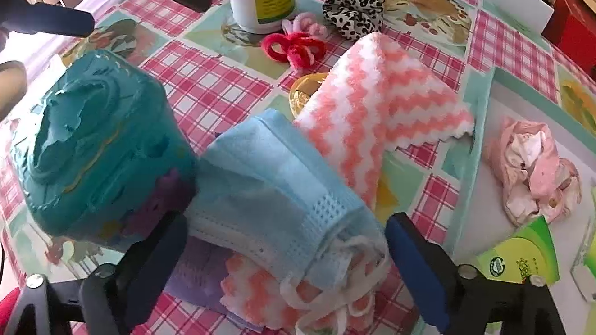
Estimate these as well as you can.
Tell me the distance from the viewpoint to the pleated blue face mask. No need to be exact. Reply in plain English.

I'd say 0.11 meters.

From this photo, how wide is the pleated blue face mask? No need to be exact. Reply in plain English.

Looks like 0.05 meters.

